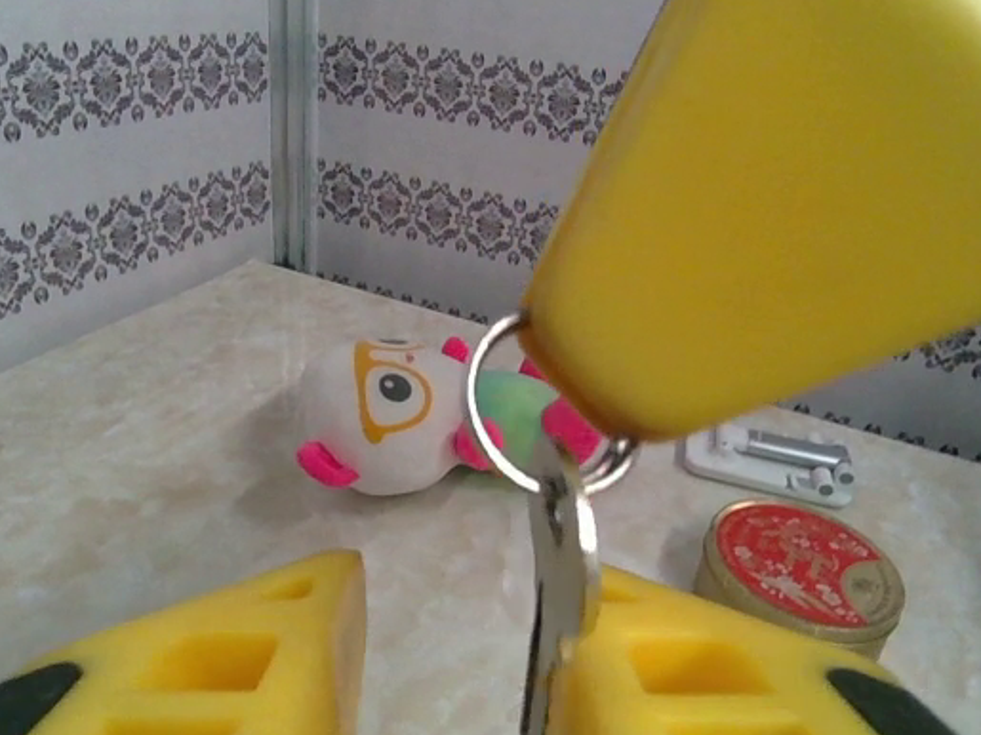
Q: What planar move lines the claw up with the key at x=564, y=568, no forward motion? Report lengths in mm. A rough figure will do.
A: Right: 12 mm, then up: 15 mm.
